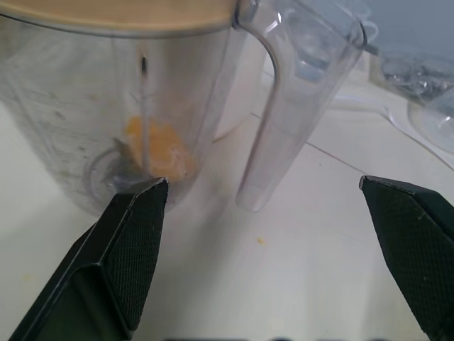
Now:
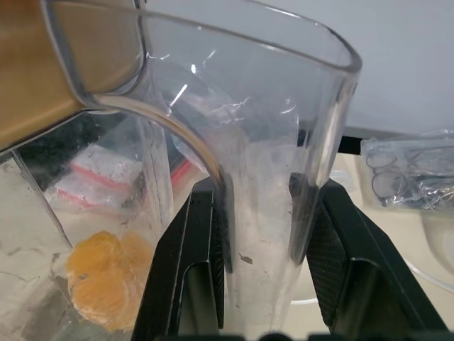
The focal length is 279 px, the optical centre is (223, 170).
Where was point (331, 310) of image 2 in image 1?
on the gripper
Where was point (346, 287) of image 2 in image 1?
on the gripper
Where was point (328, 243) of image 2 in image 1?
on the gripper
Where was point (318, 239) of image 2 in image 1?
on the gripper
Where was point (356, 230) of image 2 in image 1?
on the gripper
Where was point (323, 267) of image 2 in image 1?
on the gripper
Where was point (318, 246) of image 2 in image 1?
on the gripper
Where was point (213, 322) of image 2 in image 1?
on the gripper
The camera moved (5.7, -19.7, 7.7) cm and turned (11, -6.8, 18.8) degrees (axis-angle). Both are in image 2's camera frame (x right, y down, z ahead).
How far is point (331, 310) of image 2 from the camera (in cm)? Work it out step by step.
In image 1: it moves with the camera, so can't triangulate
Depth ≈ 6.9 cm
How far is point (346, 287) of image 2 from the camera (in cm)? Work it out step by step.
In image 1: it moves with the camera, so can't triangulate
Depth ≈ 6.4 cm
